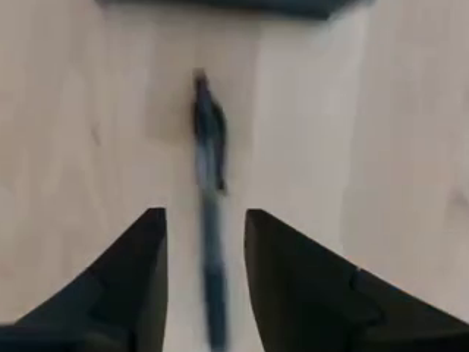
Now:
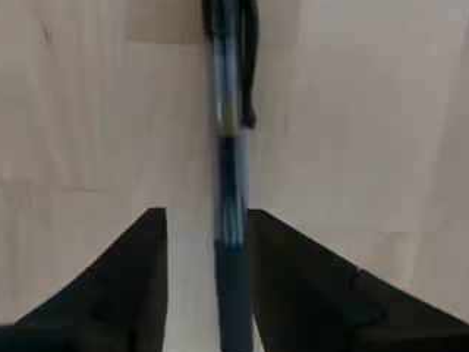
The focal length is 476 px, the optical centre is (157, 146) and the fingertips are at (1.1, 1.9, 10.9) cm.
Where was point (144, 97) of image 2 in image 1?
[154, 175]
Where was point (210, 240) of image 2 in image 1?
[200, 272]
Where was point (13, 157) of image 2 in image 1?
[70, 213]
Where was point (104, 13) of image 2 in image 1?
[130, 122]
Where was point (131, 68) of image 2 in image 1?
[146, 157]
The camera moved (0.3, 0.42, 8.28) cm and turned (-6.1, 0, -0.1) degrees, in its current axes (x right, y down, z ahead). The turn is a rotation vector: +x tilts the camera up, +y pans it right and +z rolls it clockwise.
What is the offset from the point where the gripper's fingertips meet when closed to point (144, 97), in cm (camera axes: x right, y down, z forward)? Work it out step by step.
In image 1: (154, 175)
Lens distortion: small
Without the rotation = (154, 175) rotated by (6.1, 0, 0.1) degrees = (154, 124)
Parallax in y = 124 - 97 = 27 px
Pixels from centre = 124 - 146 = -22 px
Depth = (focal length · move down - pixels from centre · move ahead) / parallax = (476 · 0.42 - (-22) · 8.28) / 27 = (199.92 - (-182.16)) / 27 = 382.08 / 27 = 14.2 cm
Right of the camera = (x - centre x) · depth / focal length = (144 - 157) · 14.2 / 476 = -0.4 cm
Down from the camera = (y - centre y) · depth / focal length = (97 - 146) · 14.2 / 476 = -1.5 cm
Offset = (right, down, depth) - fingertips = (-0.4, -1.5, 14.2) - (1.1, 1.9, 10.9) = (-1.5, -3.4, 3.3) cm
Would the fingertips close on that exact spot? no
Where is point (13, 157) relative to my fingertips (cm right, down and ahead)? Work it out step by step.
In image 1: (70, 213)
Lens distortion: small
Without the rotation = (70, 213) rotated by (6.1, 0, 0.1) degrees = (71, 162)
Parallax in x = 71 - 13 = 58 px
Pixels from centre = 71 - 157 = -86 px
Depth = (focal length · move right - pixels from centre · move ahead) / parallax = (476 · 0.3 - (-86) · 8.28) / 58 = (142.8 - (-712.08)) / 58 = 854.88 / 58 = 14.7 cm
Right of the camera = (x - centre x) · depth / focal length = (13 - 157) · 14.7 / 476 = -4.4 cm
Down from the camera = (y - centre y) · depth / focal length = (157 - 146) · 14.7 / 476 = 0.3 cm
Offset = (right, down, depth) - fingertips = (-4.4, 0.3, 14.7) - (1.1, 1.9, 10.9) = (-5.5, -1.6, 3.8) cm
Would the fingertips close on that exact spot? no
